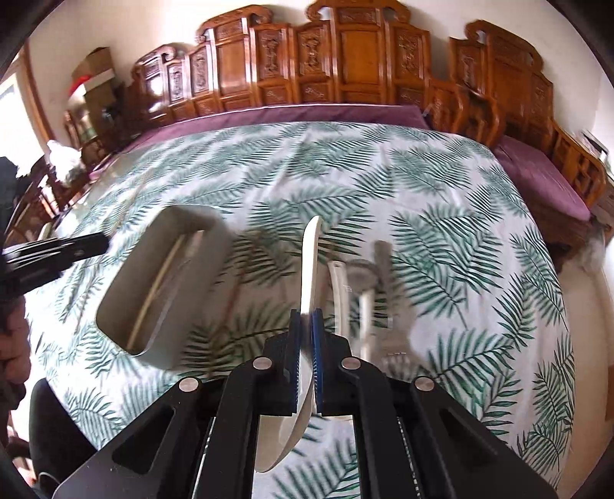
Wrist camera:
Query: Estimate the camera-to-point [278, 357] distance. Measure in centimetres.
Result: 8.6
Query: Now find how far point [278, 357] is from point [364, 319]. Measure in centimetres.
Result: 15.5
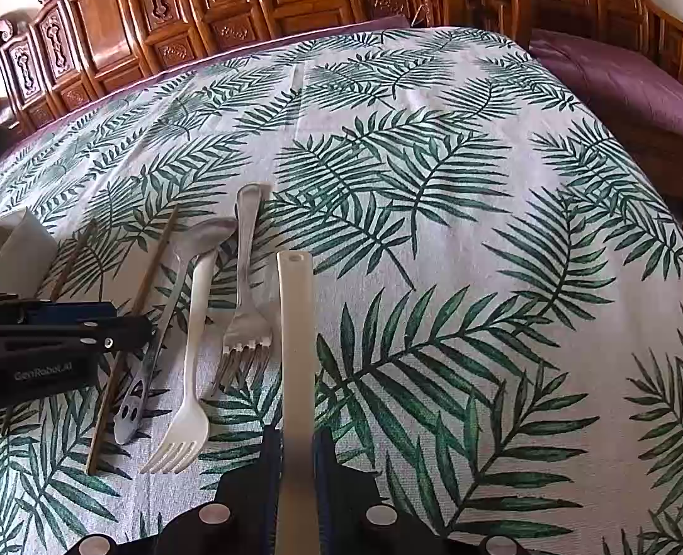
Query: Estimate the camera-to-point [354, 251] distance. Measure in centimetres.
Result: 22.1
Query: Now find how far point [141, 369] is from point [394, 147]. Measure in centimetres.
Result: 23.4
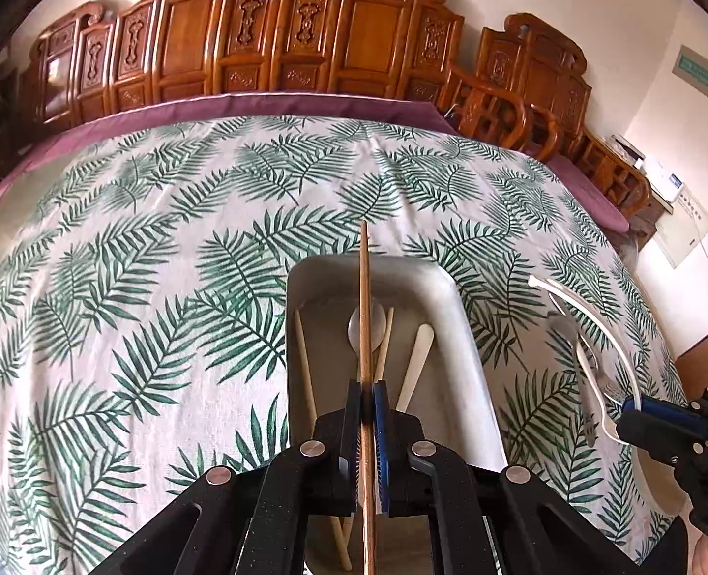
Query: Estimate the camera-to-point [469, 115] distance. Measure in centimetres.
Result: 85.1
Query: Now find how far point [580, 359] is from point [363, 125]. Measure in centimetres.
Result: 51.4
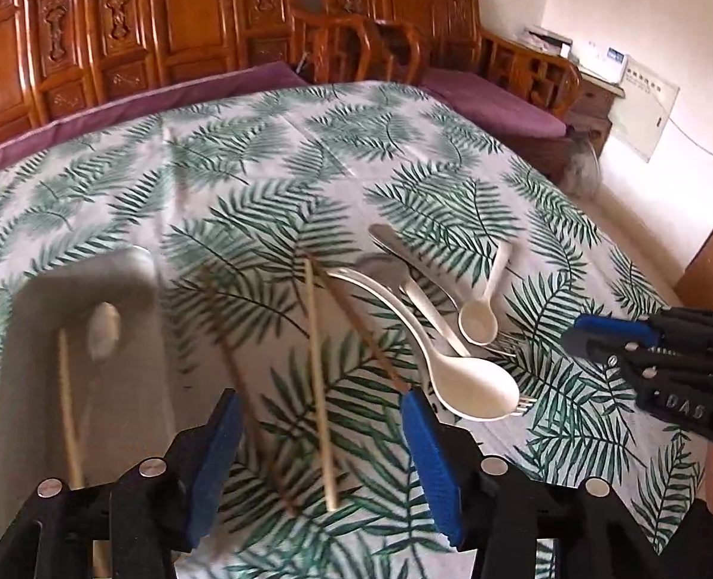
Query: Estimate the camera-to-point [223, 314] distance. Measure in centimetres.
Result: 25.9
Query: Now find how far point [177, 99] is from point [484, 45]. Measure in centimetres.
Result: 123.1
